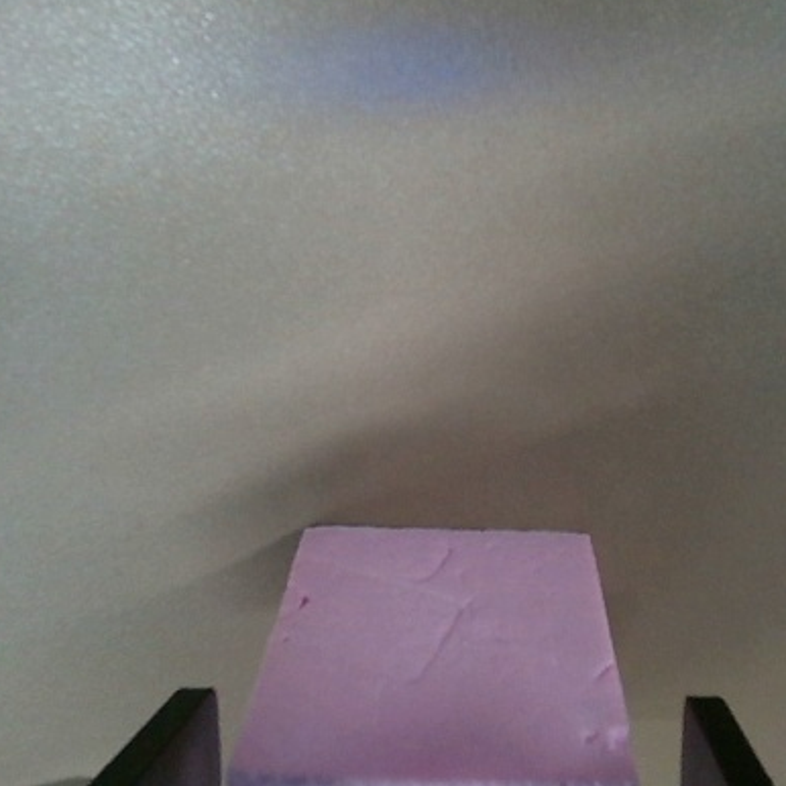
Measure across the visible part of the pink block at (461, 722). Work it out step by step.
True size ~ 5.9 cm
Opposite edges: (245, 722), (626, 722)
Size in the image = 626 - 245 = 381 px
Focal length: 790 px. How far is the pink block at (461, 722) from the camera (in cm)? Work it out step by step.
Depth = focal length * true size / size in the image = 790 * 5.9 / 381 = 12.2 cm
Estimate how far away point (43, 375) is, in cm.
14.7
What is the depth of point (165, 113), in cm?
12.5
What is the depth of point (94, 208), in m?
0.132
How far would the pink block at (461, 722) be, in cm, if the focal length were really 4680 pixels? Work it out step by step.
Depth = focal length * true size / size in the image = 4680 * 5.9 / 381 = 72.5 cm
